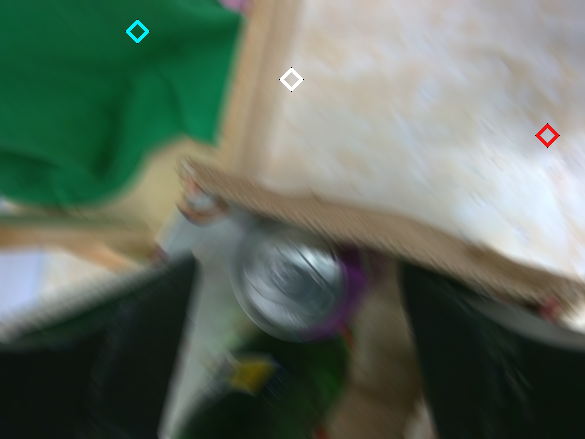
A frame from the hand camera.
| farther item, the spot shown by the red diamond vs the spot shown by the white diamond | the spot shown by the white diamond |
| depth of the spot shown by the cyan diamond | 21.9 cm |
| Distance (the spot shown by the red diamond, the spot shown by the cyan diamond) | 26.6 cm |
